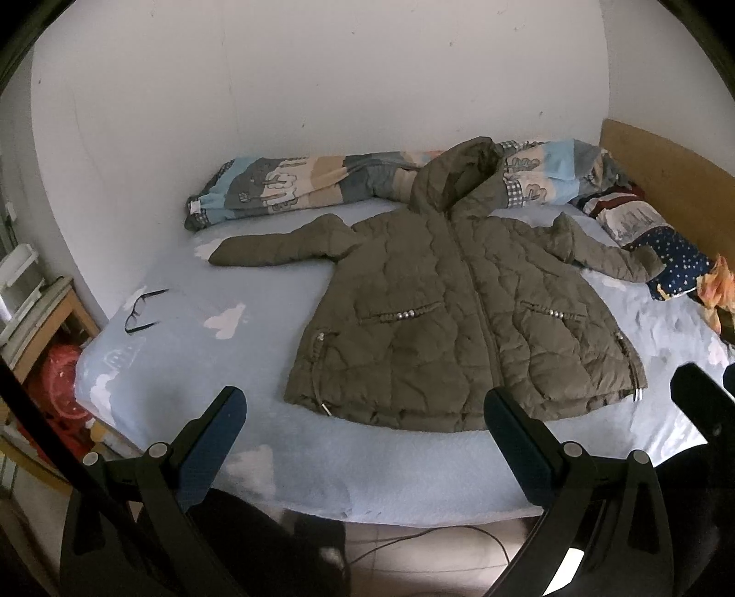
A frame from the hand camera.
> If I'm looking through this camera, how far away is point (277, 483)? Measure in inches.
Estimated at 11.3 in.
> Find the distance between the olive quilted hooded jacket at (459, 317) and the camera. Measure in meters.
Its depth is about 0.414 m.
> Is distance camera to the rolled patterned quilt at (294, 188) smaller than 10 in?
no
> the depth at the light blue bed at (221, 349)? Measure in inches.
Approximately 18.0 in.
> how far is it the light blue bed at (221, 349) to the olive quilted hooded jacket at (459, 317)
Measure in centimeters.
~40.8 cm
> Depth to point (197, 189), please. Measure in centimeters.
Somewhere near 94.8 cm.
